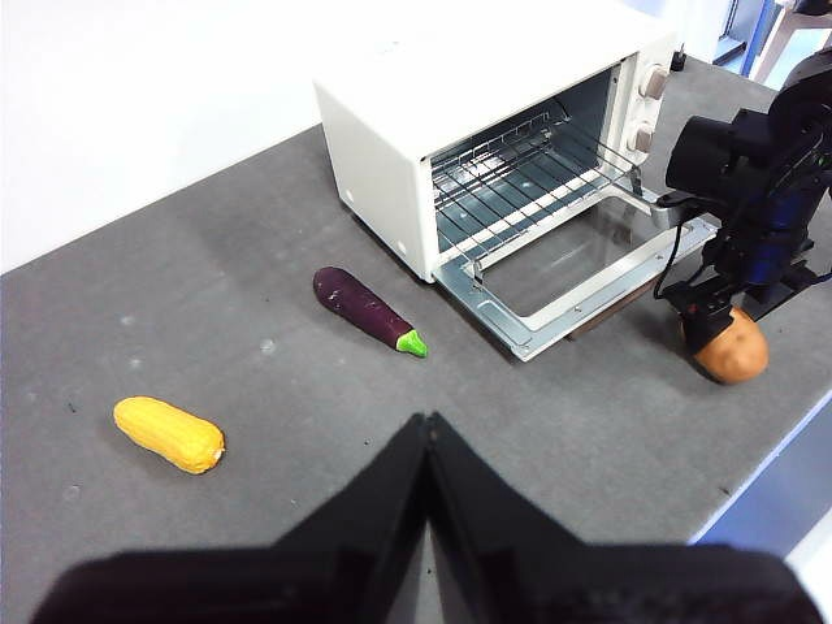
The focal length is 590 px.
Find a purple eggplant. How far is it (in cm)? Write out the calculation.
Position in the image: (339, 291)
Edges: (361, 327), (380, 299)
Apparent size = √((380 − 361)² + (327 − 299)²) = 34 px
True size ≈ 3.7 cm
Distance = focal length × true size ÷ apparent size = 590 × 3.7 ÷ 34 = 64.2 cm
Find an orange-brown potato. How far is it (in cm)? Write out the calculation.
Position in the image: (735, 356)
Edges: (716, 378), (757, 328)
Apparent size = √((757 − 716)² + (378 − 328)²) = 65 px
True size ≈ 6.1 cm
Distance = focal length × true size ÷ apparent size = 590 × 6.1 ÷ 65 = 55.4 cm
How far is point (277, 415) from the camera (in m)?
0.608
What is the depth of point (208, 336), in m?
0.683
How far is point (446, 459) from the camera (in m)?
0.104
